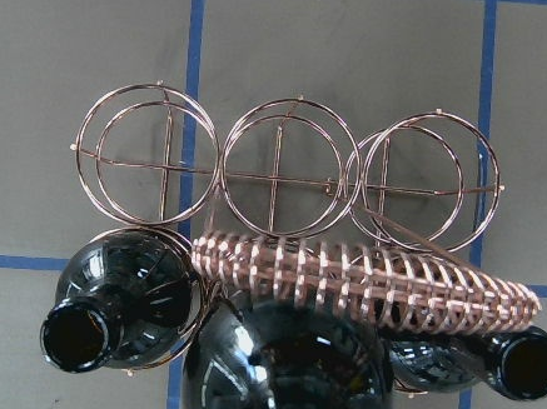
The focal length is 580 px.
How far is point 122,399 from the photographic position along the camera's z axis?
1.512 ft

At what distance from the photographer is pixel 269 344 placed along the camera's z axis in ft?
0.57

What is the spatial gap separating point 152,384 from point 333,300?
0.36 meters

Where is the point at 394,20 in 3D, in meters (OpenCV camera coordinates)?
(0.098, -0.149, 0.473)

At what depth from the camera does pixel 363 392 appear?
0.17 m

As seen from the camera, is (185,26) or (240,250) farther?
(185,26)

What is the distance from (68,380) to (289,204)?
22.8 cm

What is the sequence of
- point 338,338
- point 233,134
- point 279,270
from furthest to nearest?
1. point 233,134
2. point 338,338
3. point 279,270

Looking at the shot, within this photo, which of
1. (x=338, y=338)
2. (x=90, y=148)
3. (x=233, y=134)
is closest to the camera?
(x=338, y=338)

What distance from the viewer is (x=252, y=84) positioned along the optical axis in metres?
0.47

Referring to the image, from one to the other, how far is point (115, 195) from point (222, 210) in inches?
3.38

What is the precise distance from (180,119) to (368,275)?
1.136 ft

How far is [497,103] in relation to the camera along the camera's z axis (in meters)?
0.48

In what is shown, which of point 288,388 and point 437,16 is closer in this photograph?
point 288,388

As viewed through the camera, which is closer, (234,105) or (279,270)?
(279,270)

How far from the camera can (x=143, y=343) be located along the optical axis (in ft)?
0.94

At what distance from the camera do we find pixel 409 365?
312 mm

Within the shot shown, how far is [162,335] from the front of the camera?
29.3 centimetres

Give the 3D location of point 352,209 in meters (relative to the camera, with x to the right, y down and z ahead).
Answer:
(0.063, 0.004, 0.467)

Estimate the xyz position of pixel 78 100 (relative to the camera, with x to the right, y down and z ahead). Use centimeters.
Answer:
(-15.5, -8.3, 45.7)

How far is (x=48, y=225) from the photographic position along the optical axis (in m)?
0.46

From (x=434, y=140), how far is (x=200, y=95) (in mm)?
193

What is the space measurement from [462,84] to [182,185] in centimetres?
24.2
